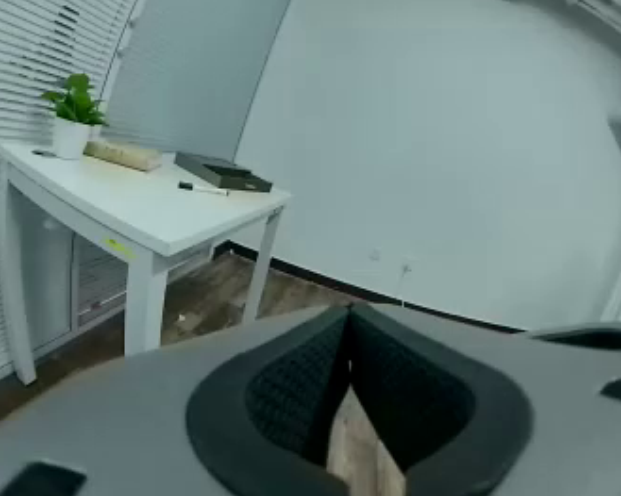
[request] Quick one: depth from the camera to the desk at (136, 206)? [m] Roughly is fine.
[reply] The desk at (136, 206) sits about 0.50 m away.
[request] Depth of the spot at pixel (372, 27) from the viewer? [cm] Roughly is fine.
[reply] The spot at pixel (372, 27) sits about 159 cm away.
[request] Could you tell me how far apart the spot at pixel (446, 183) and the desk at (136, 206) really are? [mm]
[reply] 1877 mm
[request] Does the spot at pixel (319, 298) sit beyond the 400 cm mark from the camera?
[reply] Nope
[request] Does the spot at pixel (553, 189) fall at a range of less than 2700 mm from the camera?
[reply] Yep
